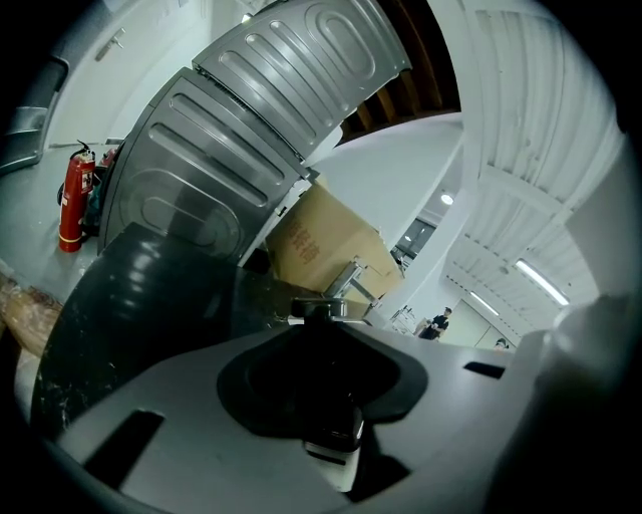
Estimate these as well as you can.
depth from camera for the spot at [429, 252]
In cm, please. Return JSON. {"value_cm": 153.0}
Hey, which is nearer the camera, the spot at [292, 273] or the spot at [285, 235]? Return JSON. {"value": "spot at [292, 273]"}
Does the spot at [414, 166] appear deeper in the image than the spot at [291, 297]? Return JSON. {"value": true}
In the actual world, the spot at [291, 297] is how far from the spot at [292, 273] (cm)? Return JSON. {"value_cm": 28.6}
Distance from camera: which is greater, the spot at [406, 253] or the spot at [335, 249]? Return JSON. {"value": "spot at [406, 253]"}
